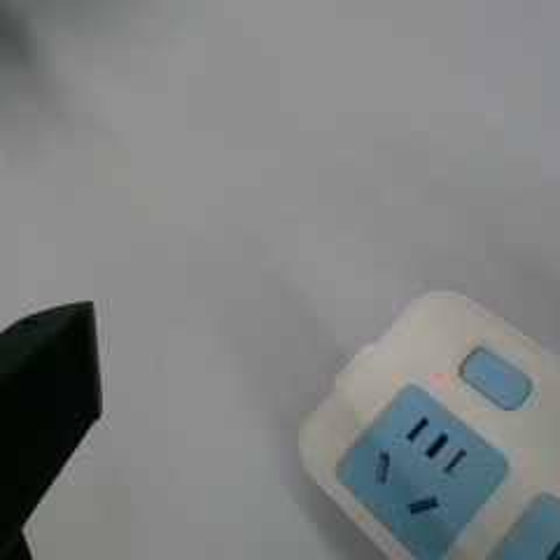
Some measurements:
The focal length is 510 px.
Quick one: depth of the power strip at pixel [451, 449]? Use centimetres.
13.6 cm.

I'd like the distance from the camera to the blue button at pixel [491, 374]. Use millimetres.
142 mm.

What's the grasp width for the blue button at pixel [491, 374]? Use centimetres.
1.1 cm.

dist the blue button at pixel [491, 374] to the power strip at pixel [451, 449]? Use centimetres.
2.4 cm.

